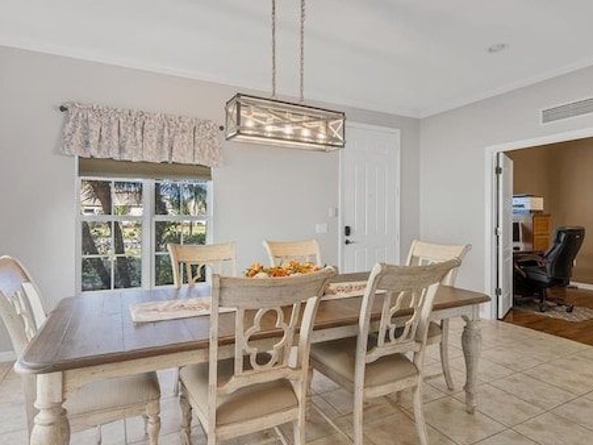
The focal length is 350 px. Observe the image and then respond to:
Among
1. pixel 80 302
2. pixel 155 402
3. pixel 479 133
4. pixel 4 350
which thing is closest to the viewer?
pixel 155 402

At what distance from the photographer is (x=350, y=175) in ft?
15.1

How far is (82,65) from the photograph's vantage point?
3.11 meters

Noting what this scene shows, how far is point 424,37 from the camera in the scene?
3008 millimetres

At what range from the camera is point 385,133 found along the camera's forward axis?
488 centimetres

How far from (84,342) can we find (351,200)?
12.1 ft

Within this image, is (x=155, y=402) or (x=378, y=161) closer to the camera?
(x=155, y=402)

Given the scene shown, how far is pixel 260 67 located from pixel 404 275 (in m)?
2.77

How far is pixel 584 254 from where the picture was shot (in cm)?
613

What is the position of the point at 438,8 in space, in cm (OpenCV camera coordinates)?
(102, -155, 258)

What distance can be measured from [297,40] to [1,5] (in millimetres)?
2202

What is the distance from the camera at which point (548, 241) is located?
630 centimetres

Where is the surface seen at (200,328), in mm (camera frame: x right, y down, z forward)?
(-425, 465, 1537)

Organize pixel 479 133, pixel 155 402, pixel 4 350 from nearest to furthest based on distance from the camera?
pixel 155 402
pixel 4 350
pixel 479 133

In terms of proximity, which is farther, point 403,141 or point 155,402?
point 403,141

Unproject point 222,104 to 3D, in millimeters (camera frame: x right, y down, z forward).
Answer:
(-796, -1265, 3736)

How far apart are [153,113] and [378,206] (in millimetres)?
3018

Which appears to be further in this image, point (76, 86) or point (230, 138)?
point (76, 86)

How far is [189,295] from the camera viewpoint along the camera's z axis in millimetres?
2133

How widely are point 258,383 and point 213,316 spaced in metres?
0.48

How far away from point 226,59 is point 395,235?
10.3 feet

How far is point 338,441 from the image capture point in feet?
6.56

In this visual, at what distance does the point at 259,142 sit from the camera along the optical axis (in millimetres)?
2199
